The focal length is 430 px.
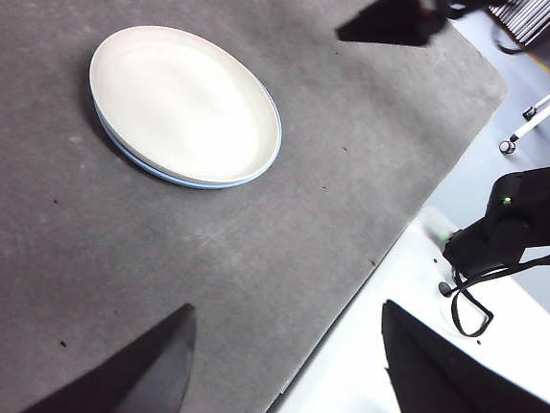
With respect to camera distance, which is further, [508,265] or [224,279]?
[508,265]

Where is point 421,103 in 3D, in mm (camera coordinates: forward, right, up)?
(714, 242, 170)

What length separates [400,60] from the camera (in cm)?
75.1

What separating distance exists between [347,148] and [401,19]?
0.618 feet

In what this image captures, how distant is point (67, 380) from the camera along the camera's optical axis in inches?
12.75

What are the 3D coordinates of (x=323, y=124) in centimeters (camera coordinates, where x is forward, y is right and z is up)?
(58.7, 6.6, 11.1)

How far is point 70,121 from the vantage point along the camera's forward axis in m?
0.429

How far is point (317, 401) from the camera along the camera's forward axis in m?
0.394

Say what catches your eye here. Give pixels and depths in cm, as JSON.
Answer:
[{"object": "white plate", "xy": [182, 103], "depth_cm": 49.5}]

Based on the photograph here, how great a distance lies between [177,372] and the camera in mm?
105

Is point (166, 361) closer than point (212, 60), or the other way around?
point (166, 361)

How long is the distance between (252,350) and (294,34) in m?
0.470

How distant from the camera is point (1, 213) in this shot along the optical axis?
36.0cm

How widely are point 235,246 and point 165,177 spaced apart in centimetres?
9.6

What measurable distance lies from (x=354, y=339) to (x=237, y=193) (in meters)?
0.196

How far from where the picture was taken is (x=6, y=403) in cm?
30.2

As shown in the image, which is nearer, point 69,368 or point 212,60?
point 69,368

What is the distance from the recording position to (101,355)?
1.119 feet
